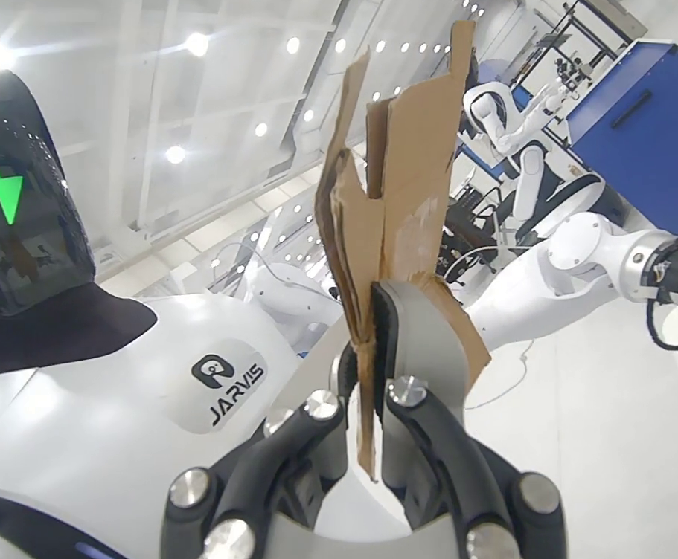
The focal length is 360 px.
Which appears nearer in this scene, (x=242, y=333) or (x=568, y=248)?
(x=242, y=333)

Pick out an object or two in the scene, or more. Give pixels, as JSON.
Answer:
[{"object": "cardboard", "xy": [391, 177]}]

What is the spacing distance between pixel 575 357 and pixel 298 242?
15.949 feet

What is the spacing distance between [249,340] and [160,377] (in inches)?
3.57

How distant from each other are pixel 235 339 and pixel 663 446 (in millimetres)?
1424

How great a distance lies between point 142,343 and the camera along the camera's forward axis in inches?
12.69

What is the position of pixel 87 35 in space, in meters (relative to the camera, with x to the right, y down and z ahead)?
(-2.468, -2.409, 3.523)

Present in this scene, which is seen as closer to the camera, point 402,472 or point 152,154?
point 402,472

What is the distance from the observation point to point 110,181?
443.2 centimetres

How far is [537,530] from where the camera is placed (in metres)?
0.057

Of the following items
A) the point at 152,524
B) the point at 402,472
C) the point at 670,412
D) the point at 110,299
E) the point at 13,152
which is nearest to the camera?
the point at 402,472

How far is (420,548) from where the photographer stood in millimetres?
53

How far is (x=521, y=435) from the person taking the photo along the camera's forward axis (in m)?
1.563

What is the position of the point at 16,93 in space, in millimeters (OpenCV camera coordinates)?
(-281, -163, 308)

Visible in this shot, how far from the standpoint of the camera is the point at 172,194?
523.7cm

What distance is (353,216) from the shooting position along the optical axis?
99mm

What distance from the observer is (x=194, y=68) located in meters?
4.347

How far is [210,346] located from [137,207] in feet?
17.698
